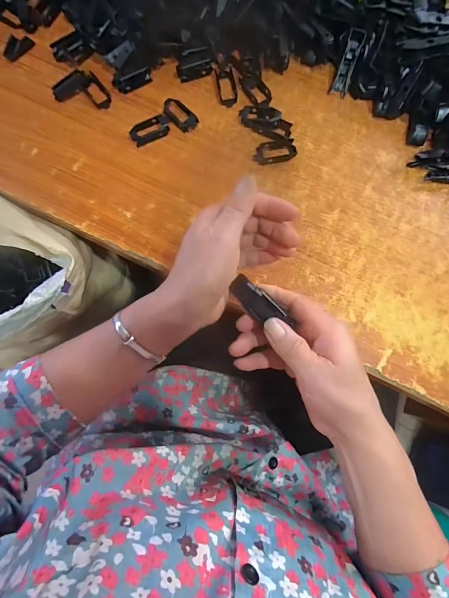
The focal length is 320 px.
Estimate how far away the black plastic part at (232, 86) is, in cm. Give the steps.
Edges: (222, 67), (228, 108)
Real span ≈ 5.1 cm
Span in the image = √((228 − 222)² + (108 − 67)²) = 41 px
Depth = focal length × real span / span in the image = 320 × 5.1 / 41 = 39.8 cm
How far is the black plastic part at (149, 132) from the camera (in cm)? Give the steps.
Edges: (130, 138), (169, 121)
Real span ≈ 5.2 cm
Span in the image = √((169 − 130)² + (138 − 121)²) = 43 px
Depth = focal length × real span / span in the image = 320 × 5.2 / 43 = 38.7 cm
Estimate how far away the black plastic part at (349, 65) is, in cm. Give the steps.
Edges: (358, 28), (335, 93)
Real span ≈ 8.5 cm
Span in the image = √((358 − 335)² + (93 − 28)²) = 69 px
Depth = focal length × real span / span in the image = 320 × 8.5 / 69 = 39.4 cm
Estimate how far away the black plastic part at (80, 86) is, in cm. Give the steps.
Edges: (51, 89), (111, 99)
Real span ≈ 7.7 cm
Span in the image = √((111 − 51)² + (99 − 89)²) = 61 px
Depth = focal length × real span / span in the image = 320 × 7.7 / 61 = 40.4 cm
